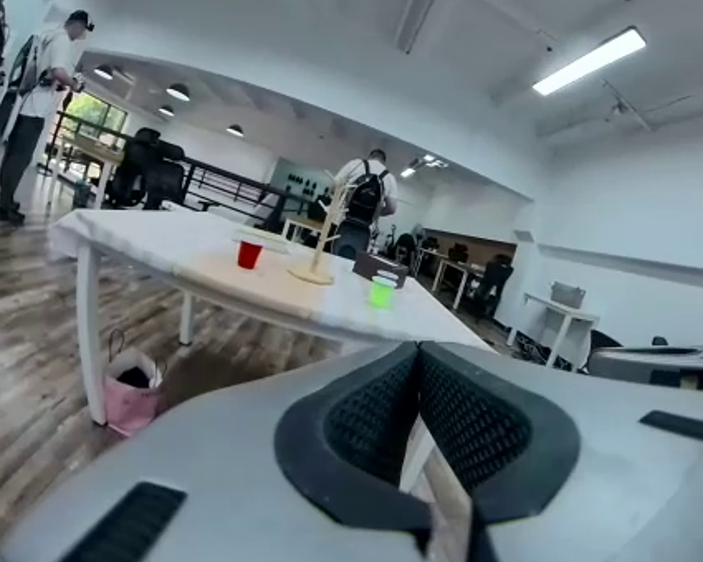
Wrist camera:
Prompt: Determine whether the point at x=225, y=376 is positioned at a distance of less than 1.8 meters from the camera.
Response: yes

Prompt: Give me the range from the camera to the point at x=463, y=121. In m, please.
Response: 3.00 meters

Prompt: Locate a red cup and estimate the distance from the camera (m).
Response: x=250, y=253, 0.75 meters

